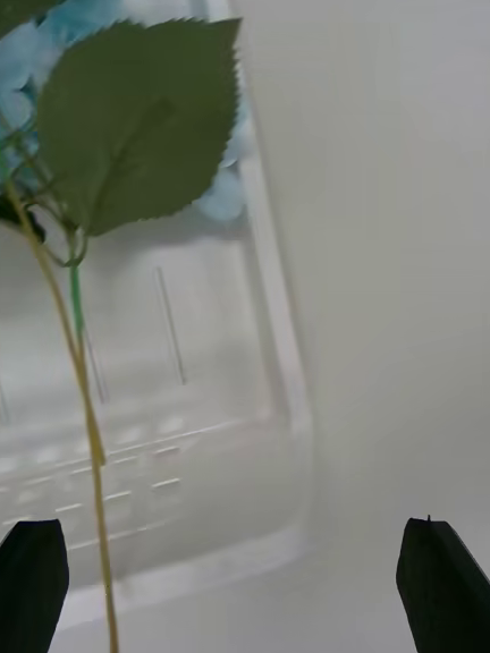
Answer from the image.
The image puts pixel (x=172, y=276) at a depth of 27.5 centimetres.
The range from the camera to pixel (x=73, y=65) is 17.4 centimetres.
Pixel (x=470, y=104) lies at roughly 30.4 centimetres from the camera.
The front-to-back separation from pixel (x=35, y=500) back to pixel (x=469, y=409) is 5.2 centimetres.
Measured point to point, pixel (x=35, y=500) and pixel (x=458, y=517) are 29.0 centimetres apart.
Judging by eye, pixel (x=458, y=517) is 32.7 centimetres from the camera.
